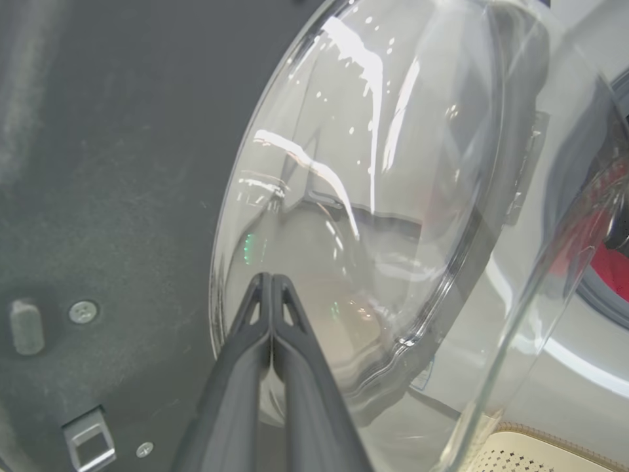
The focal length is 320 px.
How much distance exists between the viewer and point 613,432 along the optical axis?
43.2cm

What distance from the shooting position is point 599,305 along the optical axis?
15.78 inches

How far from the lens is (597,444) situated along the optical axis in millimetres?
434

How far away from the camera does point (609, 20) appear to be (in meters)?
0.31

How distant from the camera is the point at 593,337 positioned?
41.1 centimetres

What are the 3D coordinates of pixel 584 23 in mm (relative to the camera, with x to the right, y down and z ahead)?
(250, -197, 315)

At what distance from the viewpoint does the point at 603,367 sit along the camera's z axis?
1.353 ft

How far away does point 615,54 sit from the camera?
31.8 centimetres

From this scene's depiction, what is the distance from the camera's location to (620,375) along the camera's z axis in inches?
16.01

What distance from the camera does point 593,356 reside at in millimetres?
414

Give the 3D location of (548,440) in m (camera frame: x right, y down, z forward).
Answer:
(0.317, 0.277, 0.439)

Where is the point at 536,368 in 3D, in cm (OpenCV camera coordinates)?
(30.9, 18.5, 46.1)
